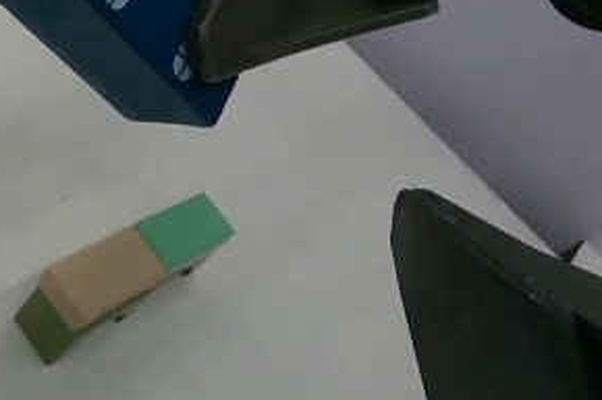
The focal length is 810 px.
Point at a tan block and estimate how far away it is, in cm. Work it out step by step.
Pixel: (96, 282)
Edge pixels: (89, 249), (119, 310)
Size in pixels = sqrt((119 - 89)^2 + (310 - 249)^2) = 68 px
Actual size ≈ 3.3 cm
Depth = focal length * actual size / size in pixels = 810 * 3.3 / 68 = 39.3 cm
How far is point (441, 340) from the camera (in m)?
0.125
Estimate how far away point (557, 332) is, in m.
0.084
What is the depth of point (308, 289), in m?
0.534
